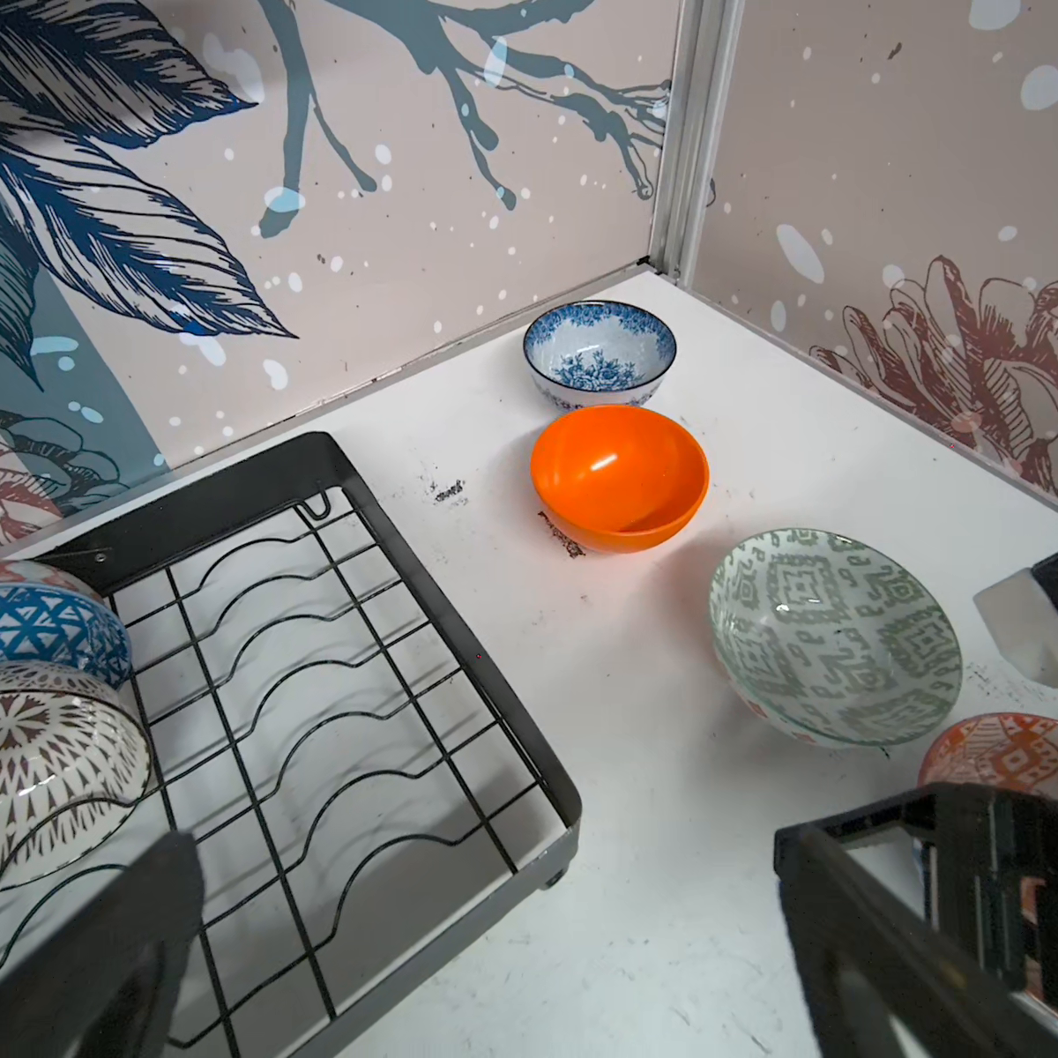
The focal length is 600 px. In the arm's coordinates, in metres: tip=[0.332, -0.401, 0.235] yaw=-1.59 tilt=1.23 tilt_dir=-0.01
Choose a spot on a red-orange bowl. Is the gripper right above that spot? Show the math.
Red-orange bowl: pixel (1015, 760)
Going straight down, the gripper lands at: (505, 1019)
Offset right in the image ≈ 0.229 m
Offset up in the image ≈ 0.077 m
Image right, in the arm's axes = (cos(yaw), sin(yaw)) = (cos(-1.59), sin(-1.59)) = (-0.019, -1.000)
Image up, in the arm's axes = (-sin(yaw), cos(yaw)) = (1.000, -0.019)
Move = offset right * image right + offset up * image up = 0.229 * (-0.019, -1.000) + 0.077 * (1.000, -0.019) = (0.073, -0.230) m
New position = tip + move = (0.332, -0.401) + (0.073, -0.230) = (0.405, -0.631) m
Length of the move = sqrt(0.073^2 + (-0.230)^2) = 0.241 m
Lined up (within 0.02 m)? 0.241 >= 0.02, so no
